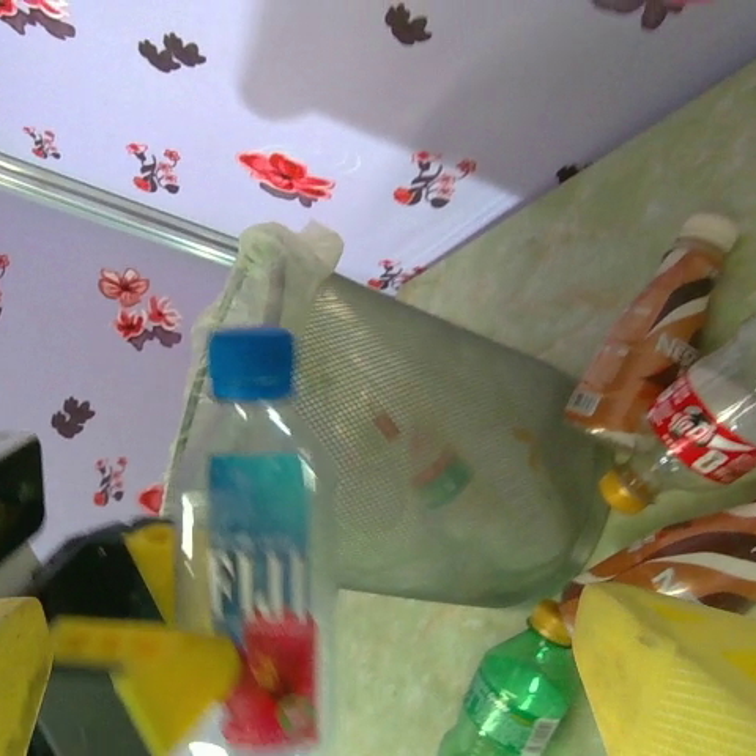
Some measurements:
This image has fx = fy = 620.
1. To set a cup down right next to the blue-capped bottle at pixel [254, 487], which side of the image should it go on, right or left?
left
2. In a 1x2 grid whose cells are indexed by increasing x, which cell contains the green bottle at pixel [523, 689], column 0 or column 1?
column 1
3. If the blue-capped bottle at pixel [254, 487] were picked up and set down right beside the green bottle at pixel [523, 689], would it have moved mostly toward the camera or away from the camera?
away from the camera
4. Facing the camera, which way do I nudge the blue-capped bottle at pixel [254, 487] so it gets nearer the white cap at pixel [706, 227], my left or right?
left
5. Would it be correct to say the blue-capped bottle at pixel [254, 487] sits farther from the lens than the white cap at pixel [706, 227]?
no
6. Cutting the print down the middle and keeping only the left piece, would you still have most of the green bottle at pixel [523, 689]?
no
